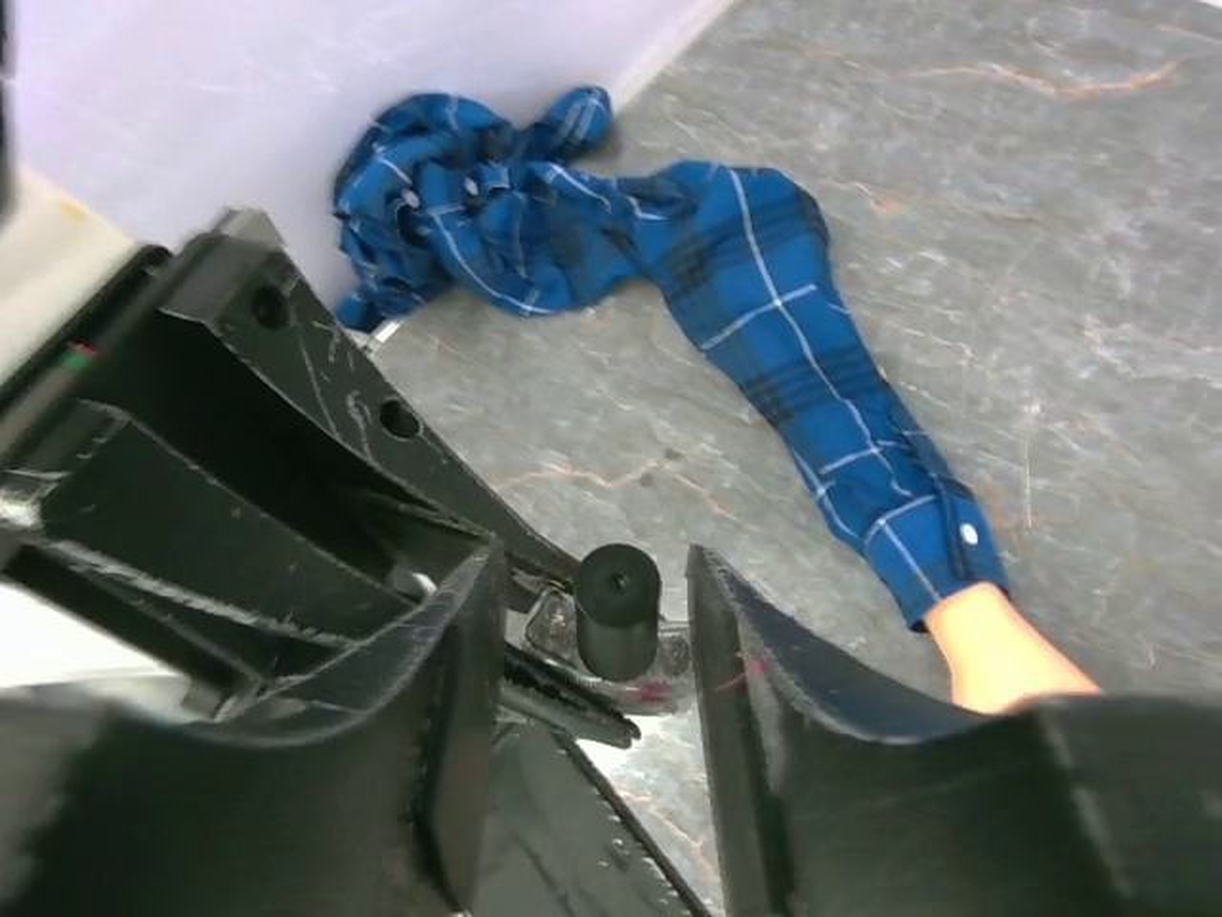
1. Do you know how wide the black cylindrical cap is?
0.5 inches.
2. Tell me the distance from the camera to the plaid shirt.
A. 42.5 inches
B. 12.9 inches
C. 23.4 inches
C. 23.4 inches
